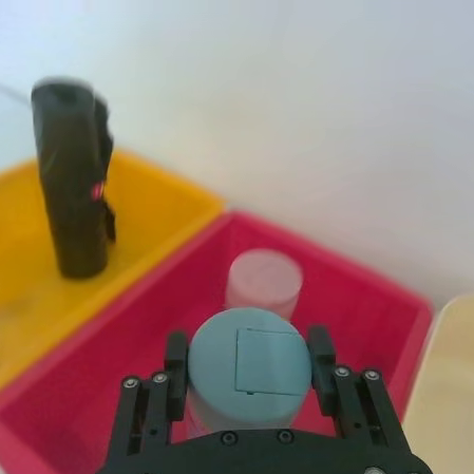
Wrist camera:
[request] check: width of the plain black roll < 9 centimeters? Answer yes or no.
[reply] yes
[request] What's your best estimate of how long the plain black roll is in centimetres? Just the number.
[reply] 15.8
[request] What's the 3D distance the grey-blue lid seen at x=247, y=356 to the plain black roll seen at x=74, y=141 in centimetres? Just the number.
[reply] 19.5
[request] i need the depth for the plain black roll
Measure in centimetres. Just the number.
[reply] 27.1
